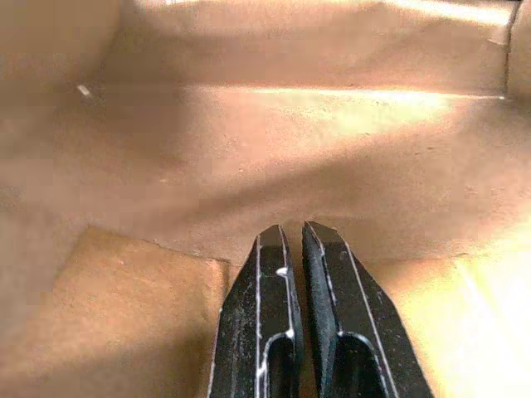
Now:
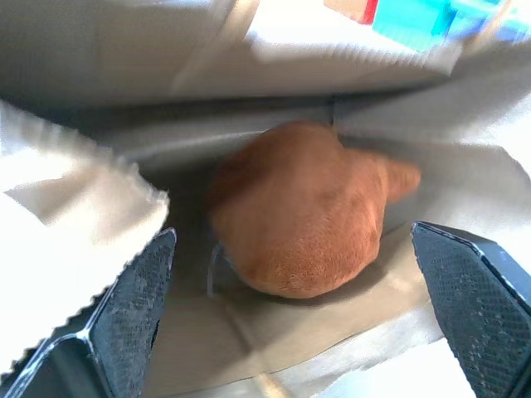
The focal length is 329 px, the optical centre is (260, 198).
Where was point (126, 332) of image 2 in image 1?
on the gripper
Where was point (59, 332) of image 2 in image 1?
moved
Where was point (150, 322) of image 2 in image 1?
on the gripper
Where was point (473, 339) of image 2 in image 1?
on the gripper
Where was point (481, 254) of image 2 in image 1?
on the gripper
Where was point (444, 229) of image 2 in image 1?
on the gripper
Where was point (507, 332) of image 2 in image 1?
on the gripper
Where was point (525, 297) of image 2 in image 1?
moved
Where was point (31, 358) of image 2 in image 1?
moved
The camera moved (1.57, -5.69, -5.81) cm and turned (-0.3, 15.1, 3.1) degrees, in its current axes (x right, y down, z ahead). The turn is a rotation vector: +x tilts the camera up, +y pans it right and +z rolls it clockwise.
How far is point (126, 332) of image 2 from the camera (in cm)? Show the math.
Same point in image 1: it moves with the camera, so can't triangulate
Depth by eye ≈ 6.5 cm
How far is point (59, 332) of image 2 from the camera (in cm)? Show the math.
Same point in image 1: it moved, so can't triangulate
Depth by eye ≈ 5.4 cm
